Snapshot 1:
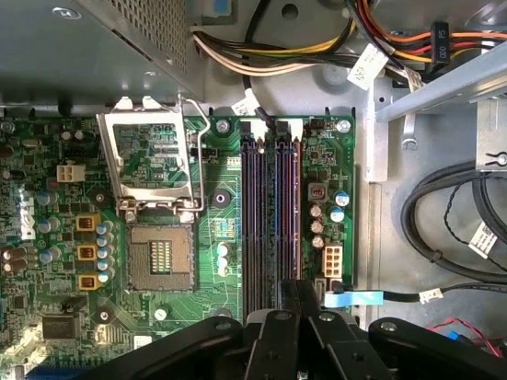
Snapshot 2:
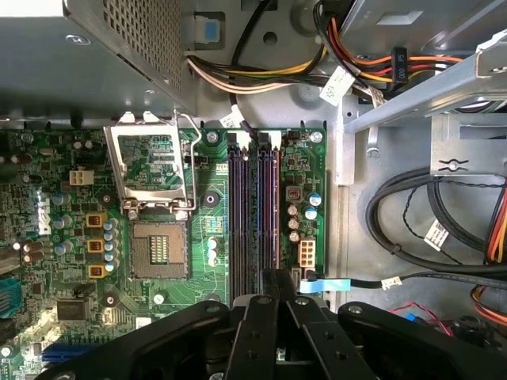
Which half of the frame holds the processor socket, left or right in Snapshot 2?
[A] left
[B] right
[A] left
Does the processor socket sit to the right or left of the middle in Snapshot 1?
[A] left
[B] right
[A] left
